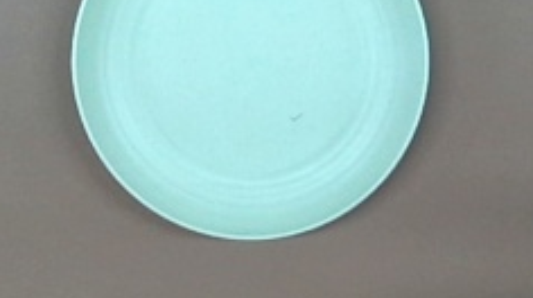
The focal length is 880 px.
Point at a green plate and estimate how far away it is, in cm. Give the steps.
Pixel: (251, 64)
Endpoints: (71, 62), (430, 62)
Size in pixels = 430 − 71 = 359 px
Physical size ≈ 22.8 cm
Distance = focal length × physical size ÷ size in pixels = 880 × 22.8 ÷ 359 = 55.9 cm
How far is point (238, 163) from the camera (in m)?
0.582
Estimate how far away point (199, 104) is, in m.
0.575
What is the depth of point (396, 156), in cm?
56.1
